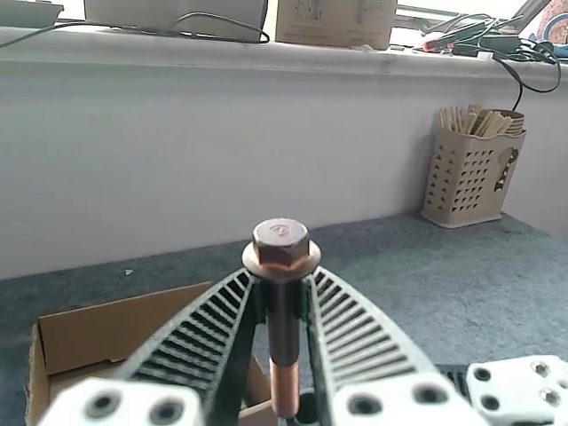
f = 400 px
- Suppose the cream perforated basket located at (472, 168) and the bolt located at (280, 240) traded containers that were each made to measure. Which would end up with spare room, the cream perforated basket located at (472, 168) or the bolt located at (280, 240)?
A: the bolt B: the cream perforated basket
- A
- Would placing the cream perforated basket located at (472, 168) require more free space than placing the bolt located at (280, 240)?
A: yes B: no
- A
- Suppose the image is cut down the middle and the two halves trade places. Would the part of the brown cardboard box located at (80, 343) then sit in the right-hand half?
A: yes B: no
- A
- Turning the image 90 degrees clockwise, in which half would the brown cardboard box located at (80, 343) land, top or bottom?
A: top B: bottom
- A
